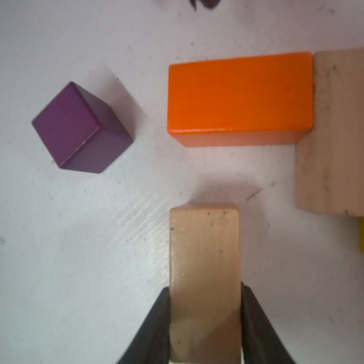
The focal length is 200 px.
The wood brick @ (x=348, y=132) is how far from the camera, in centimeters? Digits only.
7.0
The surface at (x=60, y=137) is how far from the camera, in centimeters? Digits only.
10.7
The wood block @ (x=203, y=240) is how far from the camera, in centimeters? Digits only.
7.9
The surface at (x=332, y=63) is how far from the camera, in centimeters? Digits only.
7.3
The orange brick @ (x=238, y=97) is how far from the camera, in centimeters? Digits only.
8.3
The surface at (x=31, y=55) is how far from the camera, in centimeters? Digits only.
14.9
